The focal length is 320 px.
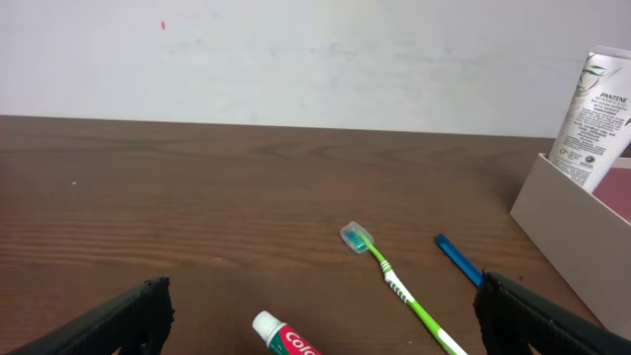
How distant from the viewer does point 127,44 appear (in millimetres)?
516

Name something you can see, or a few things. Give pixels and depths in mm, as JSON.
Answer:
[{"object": "tube", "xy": [595, 124], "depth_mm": 321}, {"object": "toothpaste", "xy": [291, 338], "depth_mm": 232}, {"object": "white wall", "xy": [296, 49], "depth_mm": 534}]

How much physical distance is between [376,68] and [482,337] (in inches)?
20.97

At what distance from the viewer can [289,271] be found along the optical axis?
0.314 metres

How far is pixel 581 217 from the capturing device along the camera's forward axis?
308 mm

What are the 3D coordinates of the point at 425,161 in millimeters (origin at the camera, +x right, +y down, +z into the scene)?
(179, -28, 533)

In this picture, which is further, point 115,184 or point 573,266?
point 115,184

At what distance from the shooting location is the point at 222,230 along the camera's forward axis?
1.170 ft

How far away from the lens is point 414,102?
596 millimetres

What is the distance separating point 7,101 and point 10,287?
454mm

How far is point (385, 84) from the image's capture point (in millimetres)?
573

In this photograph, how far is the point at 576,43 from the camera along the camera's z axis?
1.822 feet

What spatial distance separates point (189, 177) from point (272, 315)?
24.8 centimetres

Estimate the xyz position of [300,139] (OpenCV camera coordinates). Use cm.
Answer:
(-3.1, -6.8, 56.7)

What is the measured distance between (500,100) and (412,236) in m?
0.396

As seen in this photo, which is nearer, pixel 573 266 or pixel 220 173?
pixel 573 266

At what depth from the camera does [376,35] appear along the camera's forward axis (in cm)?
52.9

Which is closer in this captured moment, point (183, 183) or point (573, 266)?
point (573, 266)
